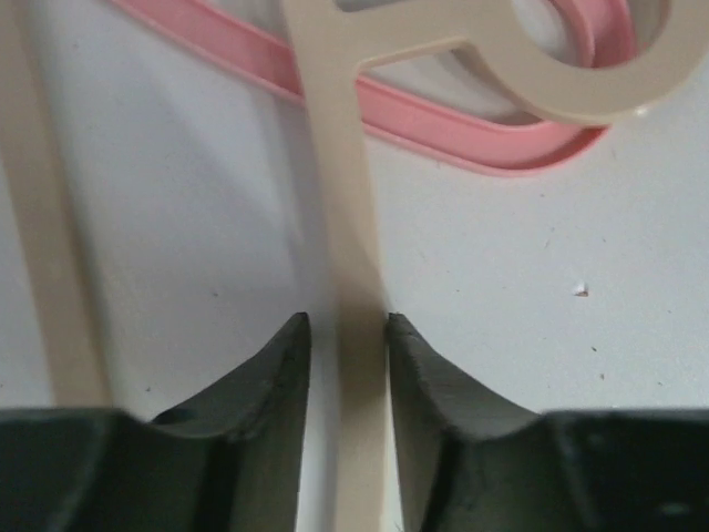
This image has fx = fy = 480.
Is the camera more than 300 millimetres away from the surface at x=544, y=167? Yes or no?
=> no
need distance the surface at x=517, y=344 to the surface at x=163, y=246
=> Best guess: 12.0 centimetres.
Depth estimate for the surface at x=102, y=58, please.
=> The camera is 15.9 centimetres from the surface at x=102, y=58.
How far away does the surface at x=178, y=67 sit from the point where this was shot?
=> 15.9 centimetres from the camera.
